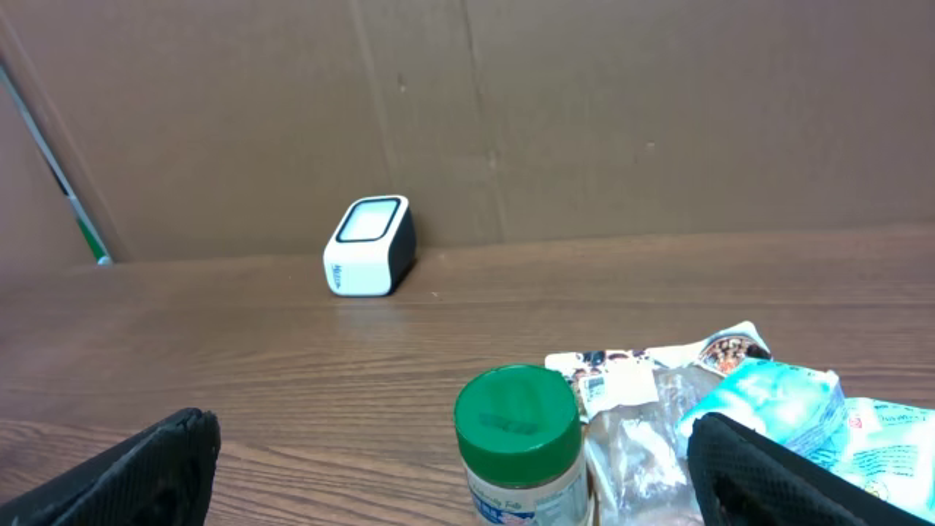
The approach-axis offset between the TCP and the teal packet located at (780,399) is 4.5 in.
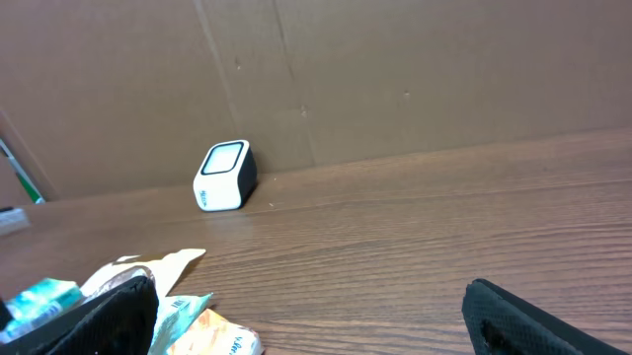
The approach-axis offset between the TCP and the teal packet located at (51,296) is 7.9 in.
